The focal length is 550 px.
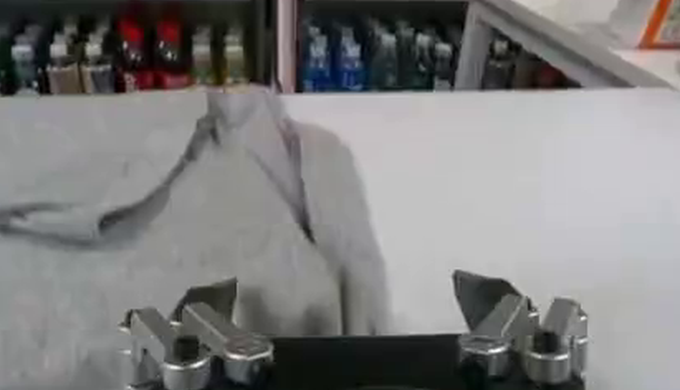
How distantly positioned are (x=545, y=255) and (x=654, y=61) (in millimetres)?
444

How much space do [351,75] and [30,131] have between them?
3.035 feet

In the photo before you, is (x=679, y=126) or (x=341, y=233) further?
(x=679, y=126)

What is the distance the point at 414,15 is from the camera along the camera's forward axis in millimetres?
1377

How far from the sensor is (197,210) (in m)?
0.309

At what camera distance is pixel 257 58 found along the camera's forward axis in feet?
3.944

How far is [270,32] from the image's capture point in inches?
42.59

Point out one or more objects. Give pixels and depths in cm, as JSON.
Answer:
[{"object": "raised ridge", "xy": [280, 164], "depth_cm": 35.9}]

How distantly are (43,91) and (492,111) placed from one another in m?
1.049

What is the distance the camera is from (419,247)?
29.9 cm

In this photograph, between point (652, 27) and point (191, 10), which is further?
point (191, 10)

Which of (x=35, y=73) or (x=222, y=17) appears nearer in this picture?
(x=35, y=73)

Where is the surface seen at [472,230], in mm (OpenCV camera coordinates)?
(75, 20, 314)

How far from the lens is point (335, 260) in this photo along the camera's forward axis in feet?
0.931

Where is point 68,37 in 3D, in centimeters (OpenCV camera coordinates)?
(-59.2, -34.4, 116.8)

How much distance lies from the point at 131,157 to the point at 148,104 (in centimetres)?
7.7

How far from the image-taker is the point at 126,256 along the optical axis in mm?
274

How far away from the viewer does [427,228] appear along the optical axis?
0.313 meters
